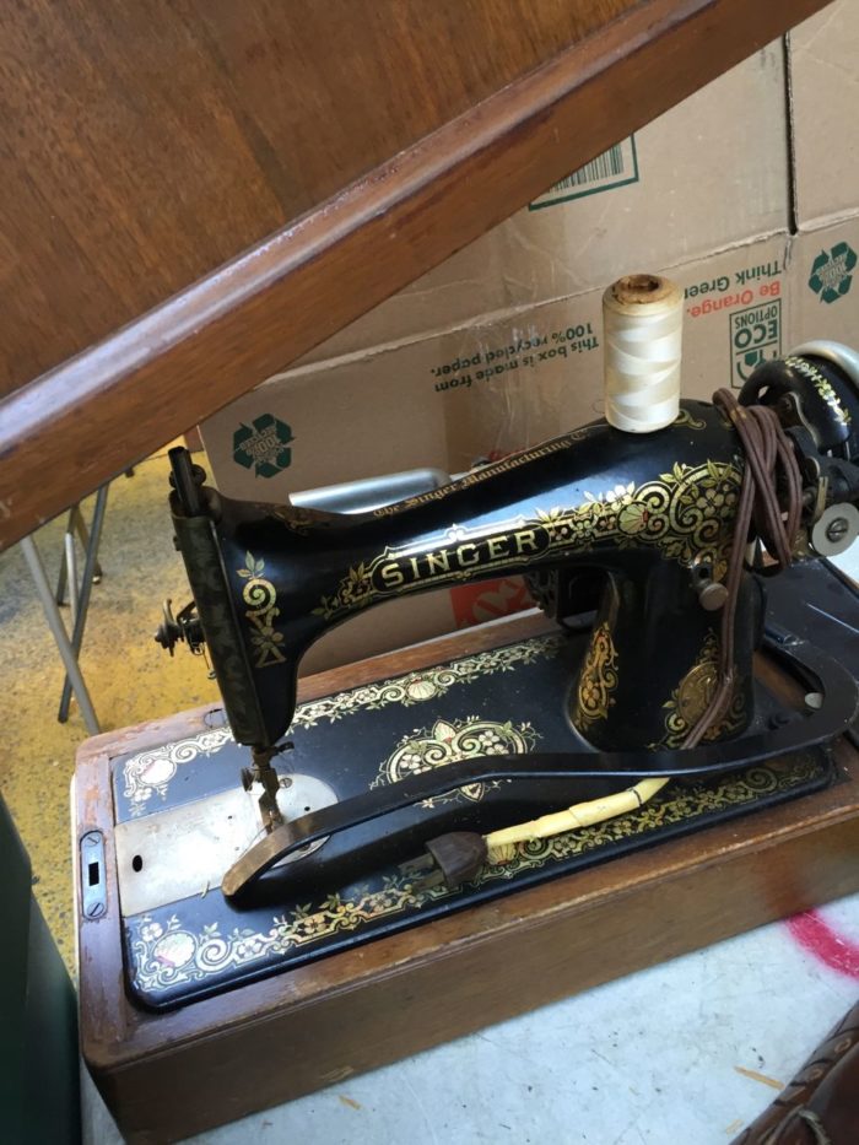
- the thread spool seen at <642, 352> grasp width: 33 mm
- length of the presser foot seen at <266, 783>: 41 mm
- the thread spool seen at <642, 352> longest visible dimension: 70 mm
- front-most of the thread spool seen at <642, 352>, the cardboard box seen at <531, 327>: the thread spool
